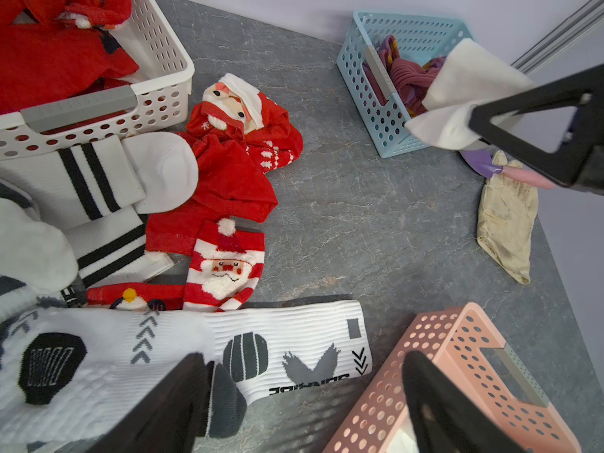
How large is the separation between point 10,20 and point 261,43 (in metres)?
0.29

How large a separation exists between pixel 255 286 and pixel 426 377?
0.24m

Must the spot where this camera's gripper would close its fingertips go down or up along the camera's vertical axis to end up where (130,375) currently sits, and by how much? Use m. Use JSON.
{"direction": "down", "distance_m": 0.060}

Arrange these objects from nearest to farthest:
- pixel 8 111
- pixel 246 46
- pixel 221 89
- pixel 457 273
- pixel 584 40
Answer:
1. pixel 8 111
2. pixel 221 89
3. pixel 246 46
4. pixel 457 273
5. pixel 584 40

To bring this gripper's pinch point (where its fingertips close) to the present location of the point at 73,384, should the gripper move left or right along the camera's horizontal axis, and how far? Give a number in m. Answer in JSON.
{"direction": "left", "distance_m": 0.164}

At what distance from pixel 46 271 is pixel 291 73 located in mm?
388

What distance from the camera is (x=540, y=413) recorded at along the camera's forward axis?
12.09 inches

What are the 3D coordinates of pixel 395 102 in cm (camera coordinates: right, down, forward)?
(13.3, -16.5, 36.0)

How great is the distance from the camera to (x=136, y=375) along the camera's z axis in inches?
7.87

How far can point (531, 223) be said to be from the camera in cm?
52.3

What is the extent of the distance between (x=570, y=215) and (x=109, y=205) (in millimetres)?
788

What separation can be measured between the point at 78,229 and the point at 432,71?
0.51 m

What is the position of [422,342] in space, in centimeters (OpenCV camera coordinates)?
(14.2, 12.8, 30.3)

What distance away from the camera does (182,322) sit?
232 millimetres

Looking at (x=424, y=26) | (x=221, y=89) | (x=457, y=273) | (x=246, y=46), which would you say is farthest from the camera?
(x=424, y=26)

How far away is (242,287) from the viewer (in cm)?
28.4

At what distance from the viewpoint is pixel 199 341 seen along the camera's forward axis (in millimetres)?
235

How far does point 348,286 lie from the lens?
343 millimetres

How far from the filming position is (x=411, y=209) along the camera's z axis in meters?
0.42

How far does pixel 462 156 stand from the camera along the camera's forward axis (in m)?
0.52

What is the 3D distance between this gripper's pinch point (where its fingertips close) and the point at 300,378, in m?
0.22

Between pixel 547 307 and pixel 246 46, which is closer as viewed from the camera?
pixel 246 46

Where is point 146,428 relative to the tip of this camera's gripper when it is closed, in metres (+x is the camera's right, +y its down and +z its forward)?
(-0.039, -0.001, -0.031)

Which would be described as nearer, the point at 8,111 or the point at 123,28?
the point at 8,111

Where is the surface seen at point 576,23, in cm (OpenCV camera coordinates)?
(56.8, -39.3, 53.0)

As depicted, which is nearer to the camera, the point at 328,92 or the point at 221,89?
the point at 221,89

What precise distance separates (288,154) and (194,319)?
0.22m
